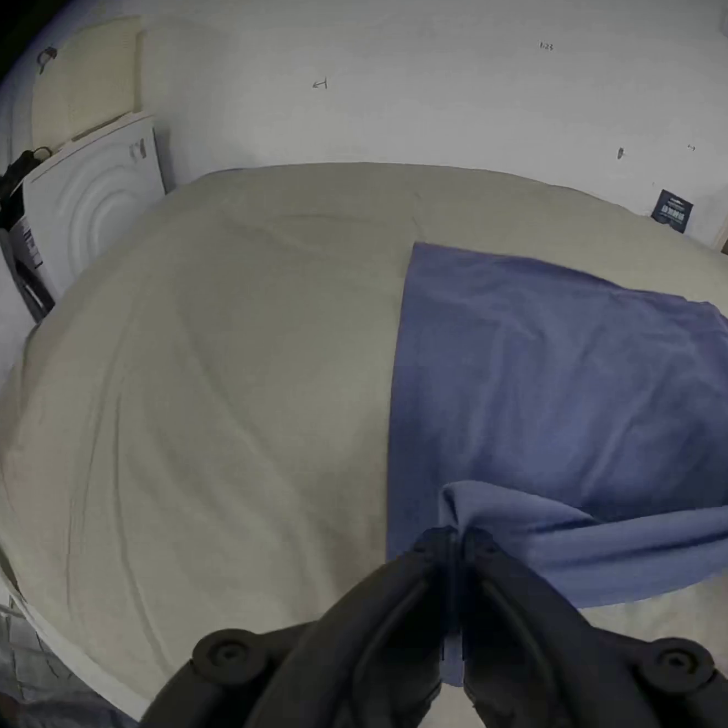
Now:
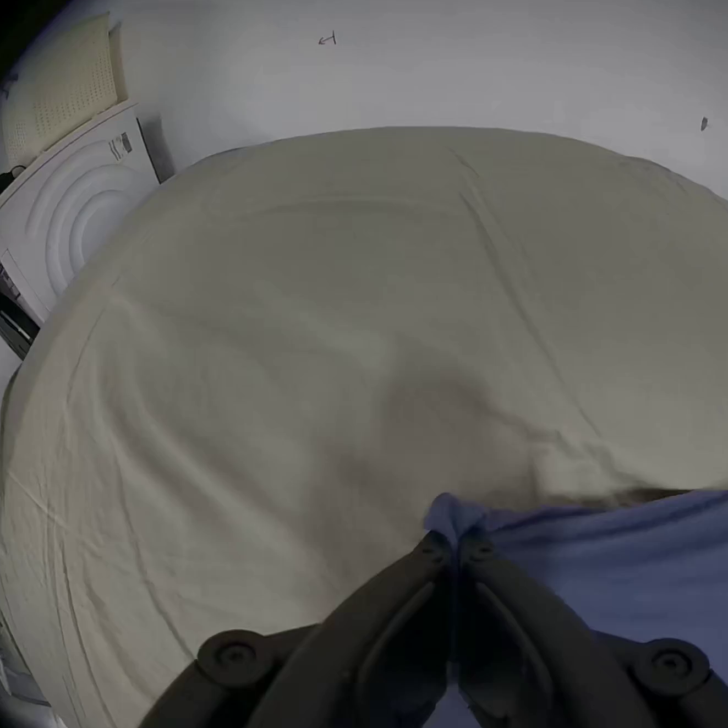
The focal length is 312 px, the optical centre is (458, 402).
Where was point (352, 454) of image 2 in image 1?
[352, 314]
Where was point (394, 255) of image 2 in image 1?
[372, 243]
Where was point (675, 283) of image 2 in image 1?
[543, 258]
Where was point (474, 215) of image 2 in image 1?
[418, 226]
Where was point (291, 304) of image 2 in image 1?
[316, 262]
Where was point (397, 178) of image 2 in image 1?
[371, 203]
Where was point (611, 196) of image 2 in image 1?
[516, 213]
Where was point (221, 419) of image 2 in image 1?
[278, 306]
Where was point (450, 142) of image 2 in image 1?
[409, 178]
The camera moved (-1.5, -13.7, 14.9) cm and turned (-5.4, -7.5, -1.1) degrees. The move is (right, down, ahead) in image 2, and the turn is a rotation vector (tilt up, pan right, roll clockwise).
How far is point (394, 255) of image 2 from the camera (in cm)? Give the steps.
Match in image 1: (372, 243)
Lens distortion: too large to triangulate
Depth by eye ≈ 20.7 cm
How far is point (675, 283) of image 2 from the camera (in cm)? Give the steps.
Match in image 1: (543, 258)
Lens distortion: too large to triangulate
Depth by eye ≈ 22.2 cm
